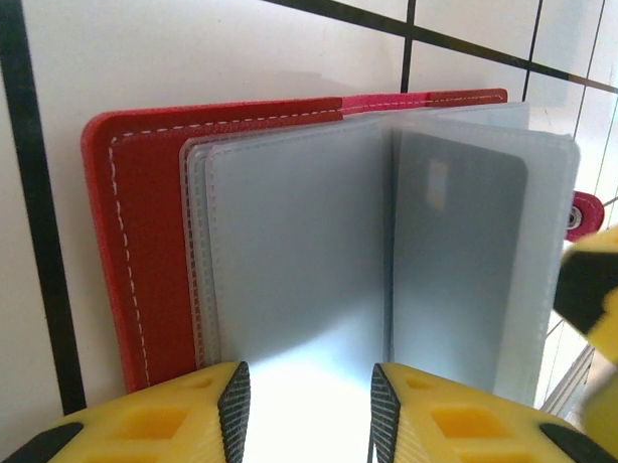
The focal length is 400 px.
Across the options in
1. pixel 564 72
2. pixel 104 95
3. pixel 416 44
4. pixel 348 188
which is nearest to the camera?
pixel 104 95

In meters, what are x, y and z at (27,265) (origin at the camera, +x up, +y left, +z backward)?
(-0.006, 0.046, -0.064)

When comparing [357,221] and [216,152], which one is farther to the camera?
[357,221]

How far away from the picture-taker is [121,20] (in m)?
0.066

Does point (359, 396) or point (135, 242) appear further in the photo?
point (359, 396)

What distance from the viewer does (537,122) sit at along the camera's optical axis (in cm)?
21.0

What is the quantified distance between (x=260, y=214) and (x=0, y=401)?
0.183 ft

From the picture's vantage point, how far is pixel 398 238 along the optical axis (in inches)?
4.66

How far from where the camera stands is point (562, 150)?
0.238 ft

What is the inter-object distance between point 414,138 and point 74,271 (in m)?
0.083

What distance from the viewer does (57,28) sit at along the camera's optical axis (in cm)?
6.0

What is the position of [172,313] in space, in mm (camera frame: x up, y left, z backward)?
(-16, 27, -77)

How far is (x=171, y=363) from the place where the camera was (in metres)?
0.080

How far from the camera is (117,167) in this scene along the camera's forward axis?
6.4cm

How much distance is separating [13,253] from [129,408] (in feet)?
0.106

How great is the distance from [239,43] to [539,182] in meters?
0.066

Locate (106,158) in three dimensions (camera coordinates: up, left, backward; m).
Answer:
(0.012, 0.032, -0.063)

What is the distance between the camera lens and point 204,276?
79 millimetres

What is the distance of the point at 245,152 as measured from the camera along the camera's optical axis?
7.7cm

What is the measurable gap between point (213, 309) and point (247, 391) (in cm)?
2.4

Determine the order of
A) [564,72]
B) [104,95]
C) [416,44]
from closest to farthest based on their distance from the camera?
[104,95] < [416,44] < [564,72]

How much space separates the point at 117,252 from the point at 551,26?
0.220 metres

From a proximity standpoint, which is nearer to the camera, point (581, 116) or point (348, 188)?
point (348, 188)
